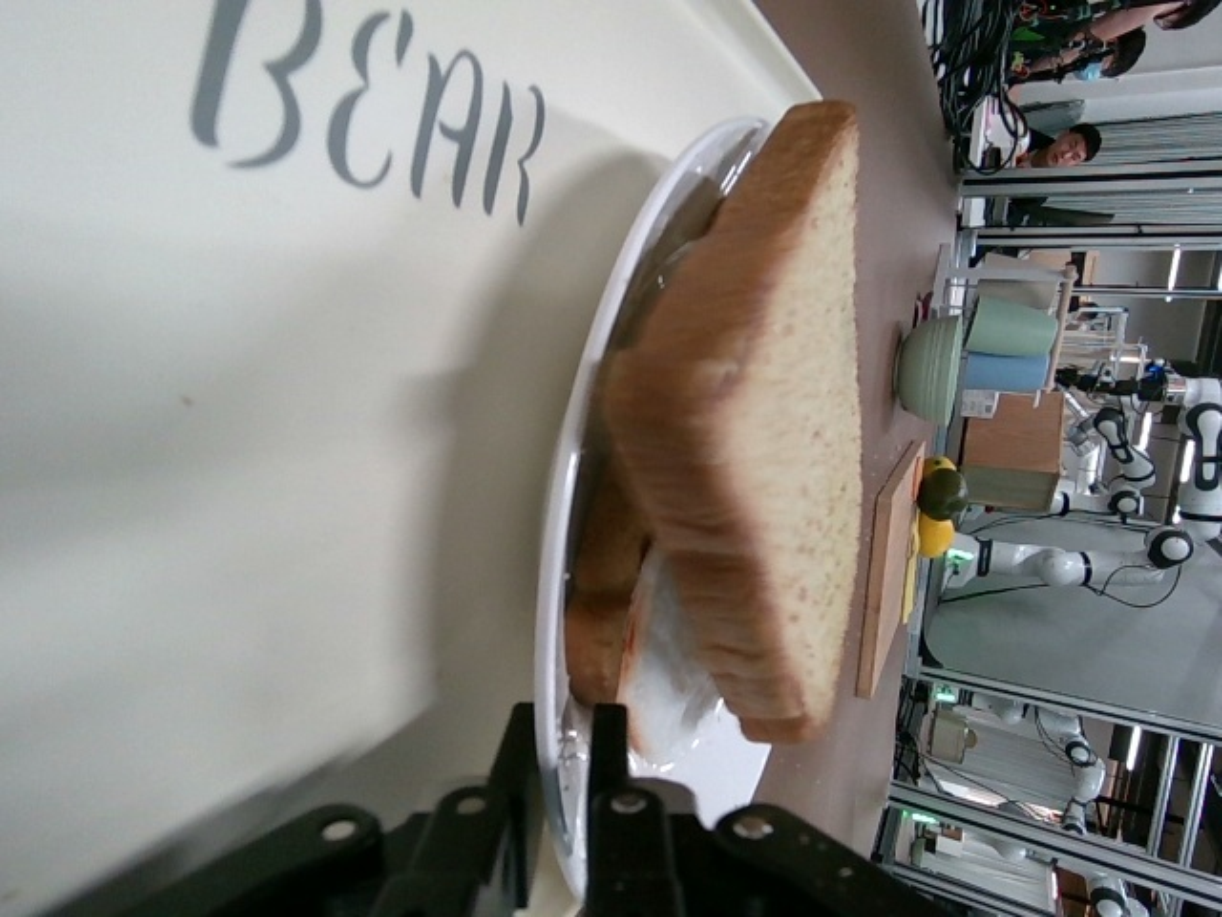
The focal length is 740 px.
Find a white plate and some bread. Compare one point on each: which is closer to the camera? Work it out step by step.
White plate: pixel (722, 765), depth ≈ 24.5 cm
Bread: pixel (732, 405), depth ≈ 11.3 cm
Comparison: 11.3 < 24.5
Closer to the camera: bread
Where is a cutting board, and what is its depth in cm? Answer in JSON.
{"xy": [884, 577], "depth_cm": 81.5}
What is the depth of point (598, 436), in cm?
13.3
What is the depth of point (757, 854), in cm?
10.3
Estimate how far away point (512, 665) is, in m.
0.179
